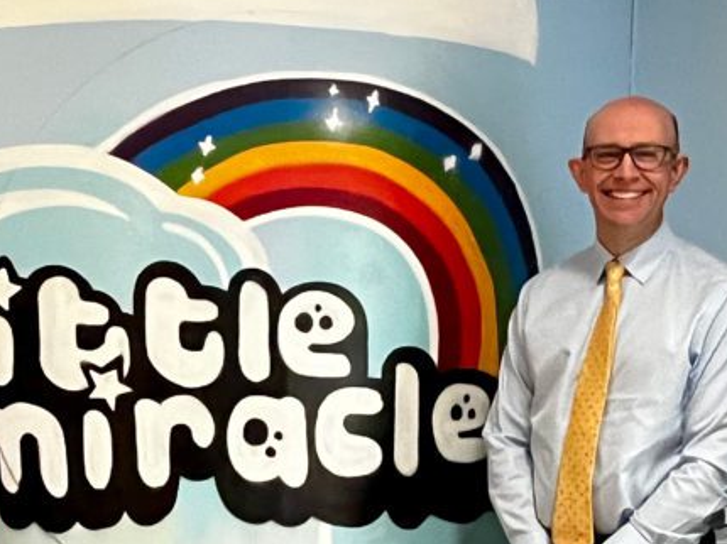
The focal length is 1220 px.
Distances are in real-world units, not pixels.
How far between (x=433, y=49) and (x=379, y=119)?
0.62 feet

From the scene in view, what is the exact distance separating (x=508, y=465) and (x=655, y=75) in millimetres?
1205

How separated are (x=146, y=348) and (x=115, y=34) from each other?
0.59 metres

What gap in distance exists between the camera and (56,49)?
90.2 inches

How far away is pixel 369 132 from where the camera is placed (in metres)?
2.44

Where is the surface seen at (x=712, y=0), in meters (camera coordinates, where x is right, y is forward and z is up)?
(0.80, 3.09, 0.62)

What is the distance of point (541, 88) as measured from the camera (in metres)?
2.71

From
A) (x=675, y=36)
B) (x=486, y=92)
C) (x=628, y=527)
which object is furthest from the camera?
(x=675, y=36)

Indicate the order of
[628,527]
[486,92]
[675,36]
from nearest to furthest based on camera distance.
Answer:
[628,527]
[486,92]
[675,36]

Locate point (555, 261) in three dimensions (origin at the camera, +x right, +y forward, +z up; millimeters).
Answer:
(400, 2701, 18)

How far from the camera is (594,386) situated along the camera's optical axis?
2209 mm

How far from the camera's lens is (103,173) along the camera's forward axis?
2.29 metres

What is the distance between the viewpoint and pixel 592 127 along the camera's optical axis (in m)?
2.23

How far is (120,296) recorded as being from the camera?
89.5 inches

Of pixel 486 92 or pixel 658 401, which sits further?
pixel 486 92

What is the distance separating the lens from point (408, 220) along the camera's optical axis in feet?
8.13

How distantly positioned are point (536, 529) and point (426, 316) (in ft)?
1.61

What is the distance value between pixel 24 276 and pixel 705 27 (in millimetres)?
1738

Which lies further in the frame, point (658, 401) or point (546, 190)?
point (546, 190)

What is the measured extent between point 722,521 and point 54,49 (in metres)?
1.47

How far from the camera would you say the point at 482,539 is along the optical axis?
2572mm

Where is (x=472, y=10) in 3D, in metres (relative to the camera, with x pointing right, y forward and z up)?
(0.21, 2.57, 0.52)
